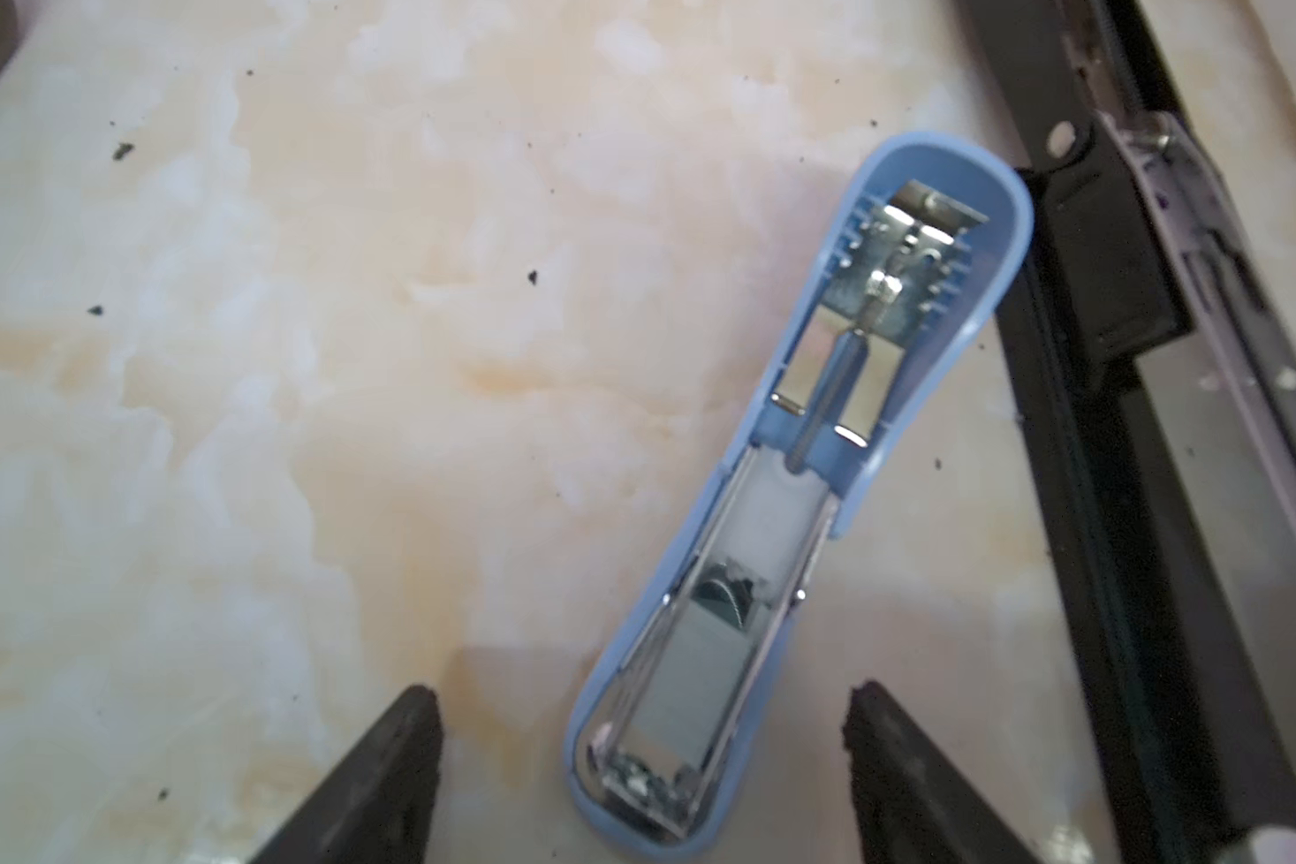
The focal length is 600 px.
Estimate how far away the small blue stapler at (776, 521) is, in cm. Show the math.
Physical span ~ 11.5 cm
Edge pixels: (609, 836), (976, 147)
Span in pixels = sqrt((976 - 609)**2 + (836 - 147)**2) = 781 px
Depth = focal length * physical span / span in pixels = 600 * 11.5 / 781 = 8.8 cm
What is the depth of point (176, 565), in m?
0.104
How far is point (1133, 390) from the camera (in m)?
0.107
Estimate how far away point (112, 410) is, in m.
0.111
